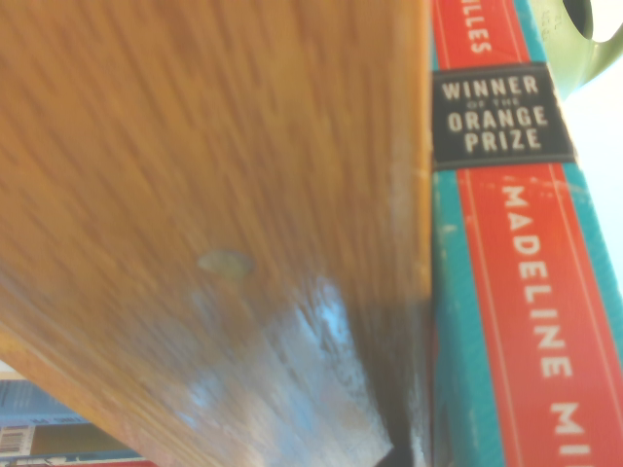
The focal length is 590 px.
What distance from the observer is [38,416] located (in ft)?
1.213

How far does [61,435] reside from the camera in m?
0.445

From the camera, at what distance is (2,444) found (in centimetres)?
43.9

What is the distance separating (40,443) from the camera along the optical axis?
17.48 inches
